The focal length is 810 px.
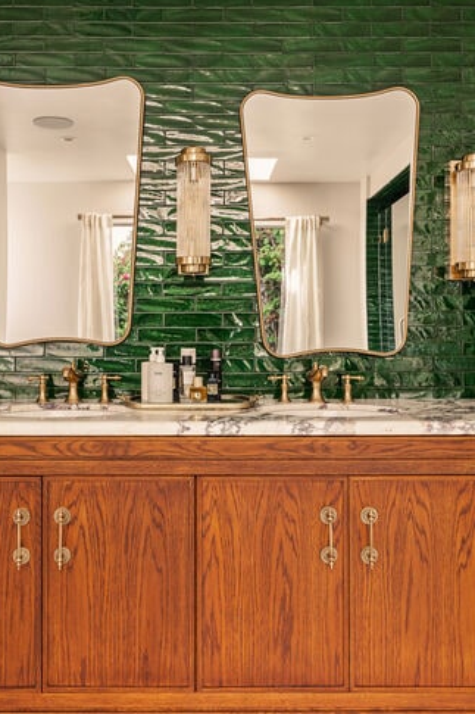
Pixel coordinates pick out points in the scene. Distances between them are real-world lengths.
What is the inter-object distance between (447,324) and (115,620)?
62.1 inches

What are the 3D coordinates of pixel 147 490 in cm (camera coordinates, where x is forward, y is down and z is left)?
(236, 39, 26)

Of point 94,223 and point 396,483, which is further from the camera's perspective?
point 94,223

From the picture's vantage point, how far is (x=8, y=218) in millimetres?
2927

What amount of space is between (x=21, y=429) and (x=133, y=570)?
520mm

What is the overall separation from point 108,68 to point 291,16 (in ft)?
2.31

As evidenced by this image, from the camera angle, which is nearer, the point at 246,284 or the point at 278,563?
the point at 278,563

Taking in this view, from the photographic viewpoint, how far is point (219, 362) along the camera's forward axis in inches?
111

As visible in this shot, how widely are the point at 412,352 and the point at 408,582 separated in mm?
923

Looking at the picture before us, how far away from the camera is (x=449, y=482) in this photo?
241cm

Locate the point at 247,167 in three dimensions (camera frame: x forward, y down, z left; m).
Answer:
(2.97, -0.69, -0.04)

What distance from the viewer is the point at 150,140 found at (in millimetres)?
2959

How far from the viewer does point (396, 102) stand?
3.00m

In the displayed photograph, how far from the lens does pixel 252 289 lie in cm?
299

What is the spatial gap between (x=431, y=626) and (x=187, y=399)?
3.46 ft

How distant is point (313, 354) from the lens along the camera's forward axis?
300cm

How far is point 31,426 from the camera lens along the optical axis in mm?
2337

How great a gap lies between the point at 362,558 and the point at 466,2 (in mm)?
2048

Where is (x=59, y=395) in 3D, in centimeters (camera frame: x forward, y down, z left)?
(296, 14, 65)

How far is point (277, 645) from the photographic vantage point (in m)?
2.38
